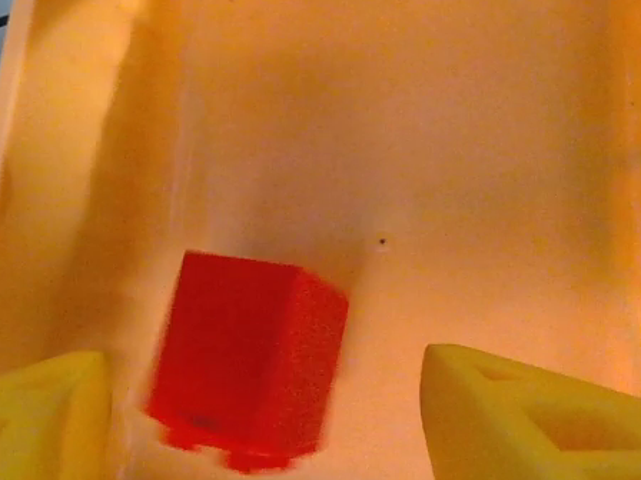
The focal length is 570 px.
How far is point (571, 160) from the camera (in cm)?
15.0
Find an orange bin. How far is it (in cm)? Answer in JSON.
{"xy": [407, 107], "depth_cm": 16.2}
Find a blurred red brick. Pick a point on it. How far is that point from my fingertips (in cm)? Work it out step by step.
Where the fingertips would meet: pixel (262, 378), depth ≈ 9.3 cm
Blurred red brick: pixel (248, 359), depth ≈ 12.0 cm
Ahead = object depth − fingertip depth = 12.0 − 9.3 = 2.7 cm
Right of the fingertips ≈ -0.2 cm
Down from the fingertips ≈ 0.6 cm
Distance = √(ahead² + right² + down²) = √(2.7² + (-0.2)² + 0.6²) = 2.8 cm
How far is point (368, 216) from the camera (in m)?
0.158
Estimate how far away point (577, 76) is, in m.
0.154
